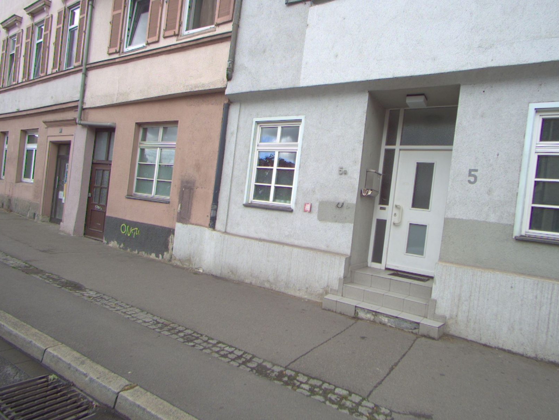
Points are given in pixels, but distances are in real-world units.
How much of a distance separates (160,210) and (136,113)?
2.59m

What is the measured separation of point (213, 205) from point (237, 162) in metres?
0.97

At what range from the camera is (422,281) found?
17.8ft

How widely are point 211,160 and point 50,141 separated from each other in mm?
7165

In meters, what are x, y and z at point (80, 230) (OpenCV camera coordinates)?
(-5.67, 0.57, 10.15)

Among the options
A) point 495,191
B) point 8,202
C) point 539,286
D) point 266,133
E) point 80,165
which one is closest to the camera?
point 539,286

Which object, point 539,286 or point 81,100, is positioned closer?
point 539,286

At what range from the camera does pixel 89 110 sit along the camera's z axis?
10.0 meters

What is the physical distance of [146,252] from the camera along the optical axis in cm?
835

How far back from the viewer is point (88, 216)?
1027 centimetres

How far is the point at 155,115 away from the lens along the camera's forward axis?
853 centimetres

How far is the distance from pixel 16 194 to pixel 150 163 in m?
7.60

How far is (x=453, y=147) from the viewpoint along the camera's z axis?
18.4ft

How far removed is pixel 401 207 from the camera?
19.7ft

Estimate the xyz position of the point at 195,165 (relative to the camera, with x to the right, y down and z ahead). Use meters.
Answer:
(-1.83, -0.94, 7.67)

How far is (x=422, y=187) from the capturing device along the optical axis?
7.16 m

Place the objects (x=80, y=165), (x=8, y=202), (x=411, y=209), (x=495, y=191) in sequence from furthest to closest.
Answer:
(x=8, y=202) > (x=80, y=165) > (x=411, y=209) > (x=495, y=191)

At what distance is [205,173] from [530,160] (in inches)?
227

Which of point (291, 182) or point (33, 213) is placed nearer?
point (291, 182)

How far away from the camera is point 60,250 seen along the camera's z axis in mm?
7953

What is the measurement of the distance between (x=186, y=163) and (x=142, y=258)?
2.36 meters

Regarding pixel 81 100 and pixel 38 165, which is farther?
pixel 38 165

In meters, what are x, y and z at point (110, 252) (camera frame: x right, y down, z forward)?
(-4.02, 0.98, 8.43)
